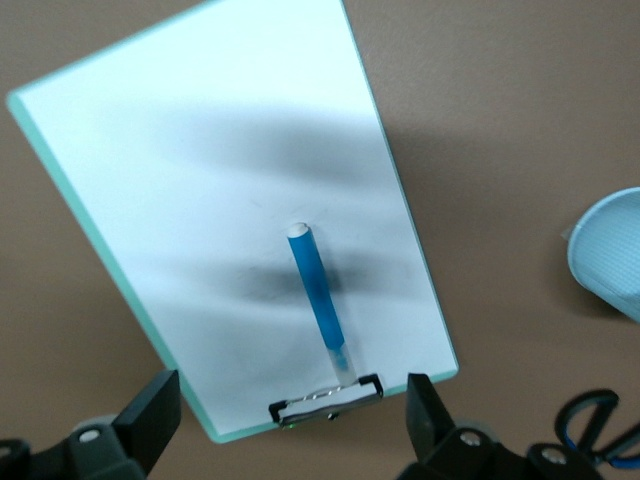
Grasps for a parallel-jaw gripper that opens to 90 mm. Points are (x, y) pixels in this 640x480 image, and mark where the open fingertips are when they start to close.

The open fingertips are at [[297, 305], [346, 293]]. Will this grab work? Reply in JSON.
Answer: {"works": true}

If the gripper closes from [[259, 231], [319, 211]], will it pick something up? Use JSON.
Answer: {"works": false, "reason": "slips"}

